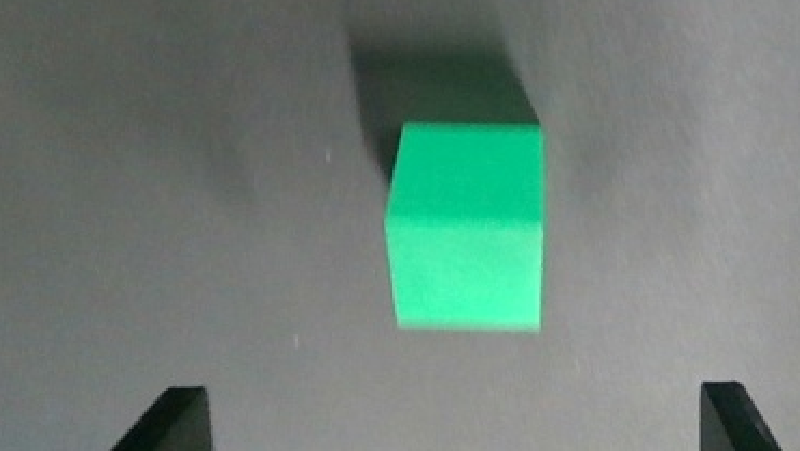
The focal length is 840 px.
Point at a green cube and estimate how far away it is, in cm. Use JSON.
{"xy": [464, 216], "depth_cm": 18.4}
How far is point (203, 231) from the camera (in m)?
0.230
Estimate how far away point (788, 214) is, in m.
0.220
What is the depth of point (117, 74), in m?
0.197
